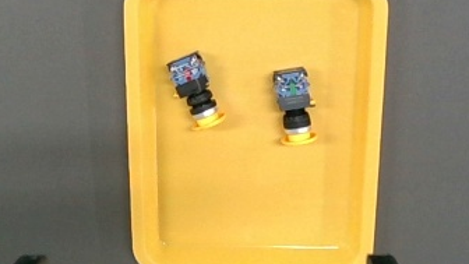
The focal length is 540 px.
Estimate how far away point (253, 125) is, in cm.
59.3
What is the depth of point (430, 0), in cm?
56.3
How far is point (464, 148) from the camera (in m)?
0.593
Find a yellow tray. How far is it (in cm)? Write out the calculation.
Location: (231, 201)
Edge pixels: (127, 124), (379, 128)
Apparent size = sqrt((379 - 127)**2 + (128 - 124)**2) = 252 px
True size ~ 26.5 cm
Distance from the camera = focal length * true size / apparent size = 540 * 26.5 / 252 = 56.8 cm
